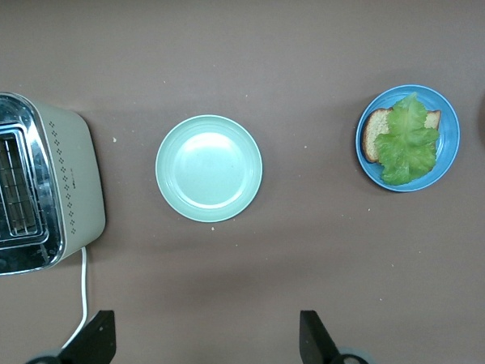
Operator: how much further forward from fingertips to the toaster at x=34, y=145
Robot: About 10 inches.
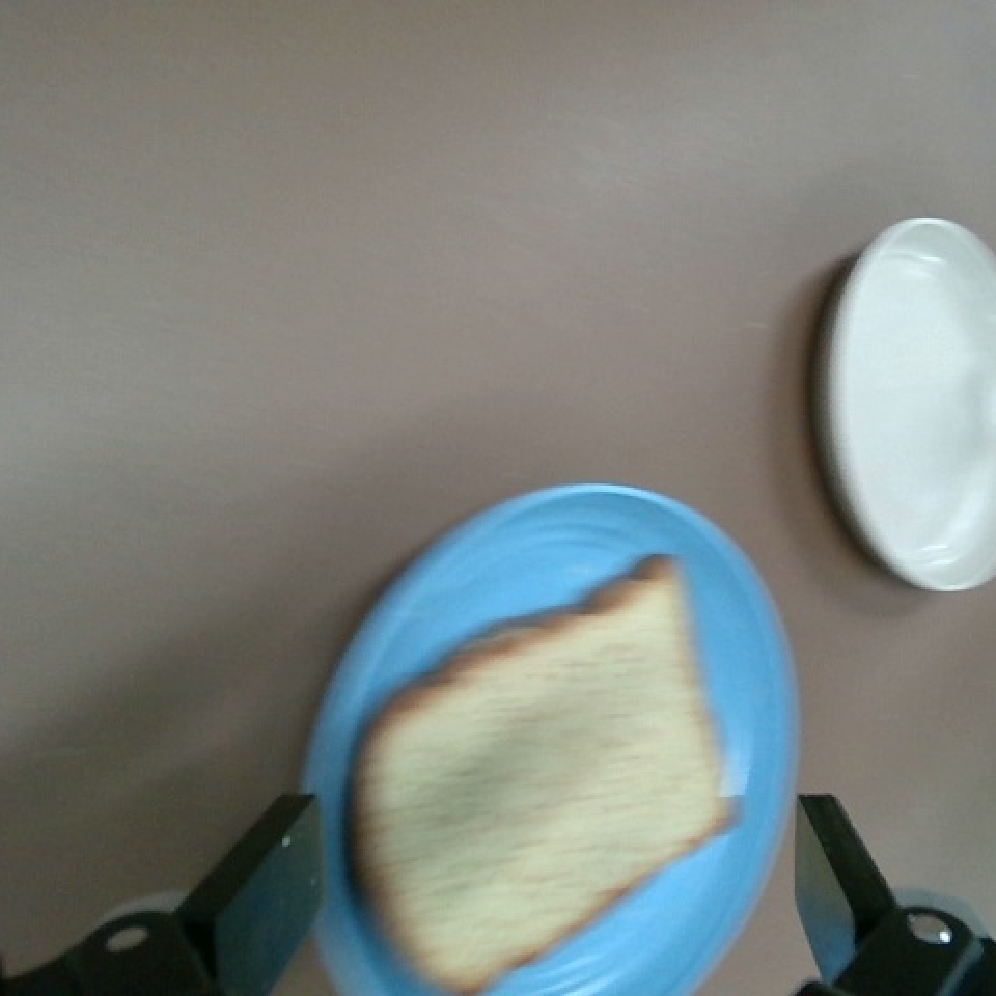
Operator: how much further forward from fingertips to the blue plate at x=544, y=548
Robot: About 5 inches.
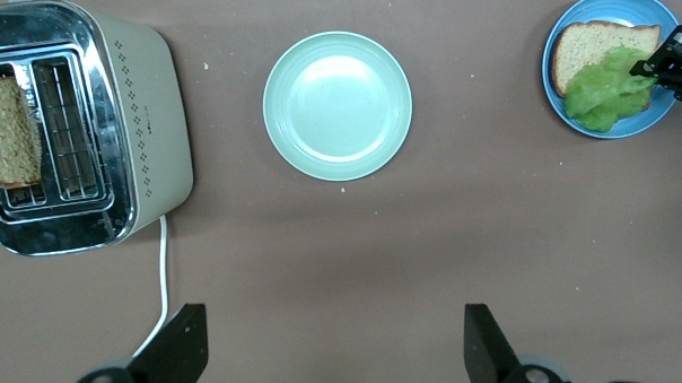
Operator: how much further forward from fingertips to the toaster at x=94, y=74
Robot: About 11 inches.
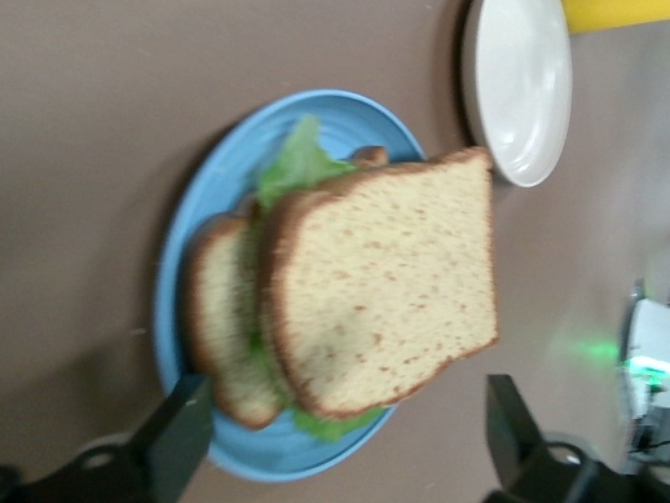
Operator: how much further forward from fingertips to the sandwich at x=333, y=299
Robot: About 2 inches.
